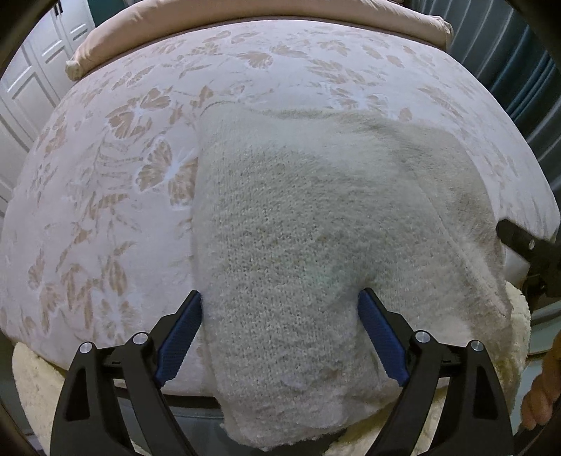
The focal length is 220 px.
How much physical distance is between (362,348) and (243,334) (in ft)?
0.20

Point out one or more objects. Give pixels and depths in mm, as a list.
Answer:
- bed (105,175): 201 mm
- cream knitted garment (298,246): 106 mm

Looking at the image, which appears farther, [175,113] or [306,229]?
[175,113]

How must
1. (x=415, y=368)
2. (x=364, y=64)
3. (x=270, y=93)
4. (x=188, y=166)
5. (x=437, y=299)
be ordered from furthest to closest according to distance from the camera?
(x=364, y=64), (x=270, y=93), (x=188, y=166), (x=437, y=299), (x=415, y=368)

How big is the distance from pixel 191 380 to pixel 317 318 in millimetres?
132

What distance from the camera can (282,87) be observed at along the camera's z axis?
0.25 metres

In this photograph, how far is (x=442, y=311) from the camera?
0.364 ft

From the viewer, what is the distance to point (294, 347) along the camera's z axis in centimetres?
8.8

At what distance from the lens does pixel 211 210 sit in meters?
0.12

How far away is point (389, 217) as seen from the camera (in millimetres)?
121

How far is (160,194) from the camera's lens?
19.1cm

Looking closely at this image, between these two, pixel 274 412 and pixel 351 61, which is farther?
pixel 351 61

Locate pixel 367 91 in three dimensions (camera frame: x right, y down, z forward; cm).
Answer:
(13.2, -21.9, 25.9)

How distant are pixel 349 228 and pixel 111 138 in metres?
0.35

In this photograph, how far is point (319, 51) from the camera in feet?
1.02

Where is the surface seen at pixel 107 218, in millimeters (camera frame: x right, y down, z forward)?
(-191, -18, 180)

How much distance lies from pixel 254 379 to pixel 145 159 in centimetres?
24.8

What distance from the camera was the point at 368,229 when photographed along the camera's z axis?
0.12 metres
